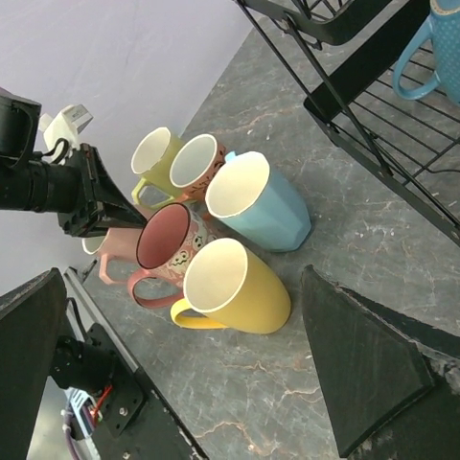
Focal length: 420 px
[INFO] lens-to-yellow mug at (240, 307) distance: 39 centimetres.
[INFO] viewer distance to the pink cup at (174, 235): 47 centimetres.
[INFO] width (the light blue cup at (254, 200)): 7 centimetres.
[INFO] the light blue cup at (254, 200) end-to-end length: 12 centimetres.
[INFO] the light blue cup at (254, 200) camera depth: 41 centimetres.
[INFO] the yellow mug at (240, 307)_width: 11 centimetres.
